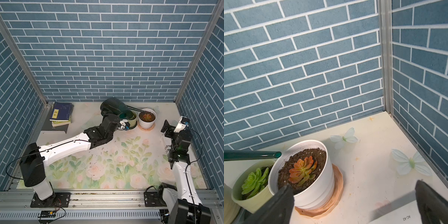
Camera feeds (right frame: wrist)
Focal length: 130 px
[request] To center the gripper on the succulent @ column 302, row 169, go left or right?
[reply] left
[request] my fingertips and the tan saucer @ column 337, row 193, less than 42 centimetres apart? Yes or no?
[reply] Yes
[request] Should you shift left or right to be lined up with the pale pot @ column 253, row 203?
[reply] left
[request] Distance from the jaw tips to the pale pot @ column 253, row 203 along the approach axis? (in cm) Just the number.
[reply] 10.2
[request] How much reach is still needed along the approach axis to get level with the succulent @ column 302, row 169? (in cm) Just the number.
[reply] 13.7
